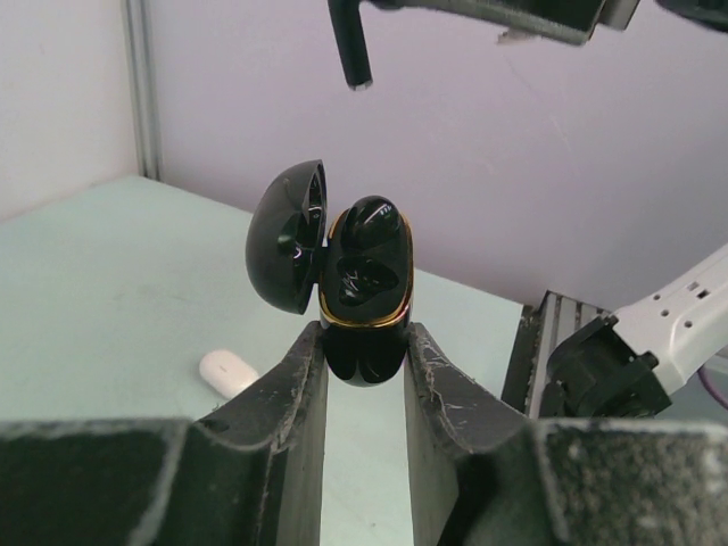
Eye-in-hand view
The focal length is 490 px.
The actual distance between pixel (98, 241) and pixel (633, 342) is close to 65.9 centimetres.
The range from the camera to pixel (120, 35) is 77.0 centimetres.
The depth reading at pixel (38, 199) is 73.5 centimetres.
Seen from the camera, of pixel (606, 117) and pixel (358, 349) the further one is pixel (606, 117).
